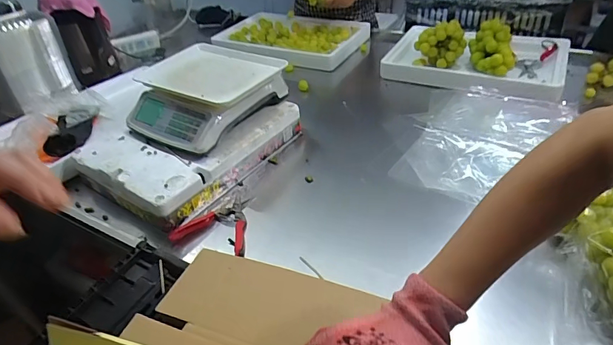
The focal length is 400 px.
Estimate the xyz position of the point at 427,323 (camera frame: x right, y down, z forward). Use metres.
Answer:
(0.090, 0.113, 0.297)

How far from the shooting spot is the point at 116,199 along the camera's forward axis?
0.772m

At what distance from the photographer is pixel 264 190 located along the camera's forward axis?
791mm

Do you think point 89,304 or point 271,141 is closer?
point 89,304

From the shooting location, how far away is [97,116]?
102.4 cm

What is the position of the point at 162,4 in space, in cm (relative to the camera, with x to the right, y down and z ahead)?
(-60.9, -70.9, 168.0)

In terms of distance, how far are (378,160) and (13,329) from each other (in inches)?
56.66

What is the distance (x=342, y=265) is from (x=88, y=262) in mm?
1159

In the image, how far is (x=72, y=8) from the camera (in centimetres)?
117.9

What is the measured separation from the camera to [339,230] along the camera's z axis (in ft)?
2.302

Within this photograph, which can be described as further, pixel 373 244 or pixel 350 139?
pixel 350 139

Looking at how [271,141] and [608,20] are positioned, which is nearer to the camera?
[271,141]

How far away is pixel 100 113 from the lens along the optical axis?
104.5 centimetres

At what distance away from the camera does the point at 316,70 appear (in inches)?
48.70

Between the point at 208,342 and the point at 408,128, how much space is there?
2.143ft

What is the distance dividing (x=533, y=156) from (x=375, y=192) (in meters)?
0.457

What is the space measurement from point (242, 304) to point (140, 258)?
0.709 feet

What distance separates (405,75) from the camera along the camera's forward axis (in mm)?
1104

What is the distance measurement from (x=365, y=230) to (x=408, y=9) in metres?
0.987

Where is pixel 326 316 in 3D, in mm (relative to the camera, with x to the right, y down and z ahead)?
(22, 161, 446)

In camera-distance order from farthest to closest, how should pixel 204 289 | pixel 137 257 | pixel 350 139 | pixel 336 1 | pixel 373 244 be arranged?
pixel 336 1 > pixel 350 139 > pixel 373 244 > pixel 137 257 > pixel 204 289

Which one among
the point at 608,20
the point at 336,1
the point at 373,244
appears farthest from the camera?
the point at 336,1

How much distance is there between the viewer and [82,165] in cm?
80.2
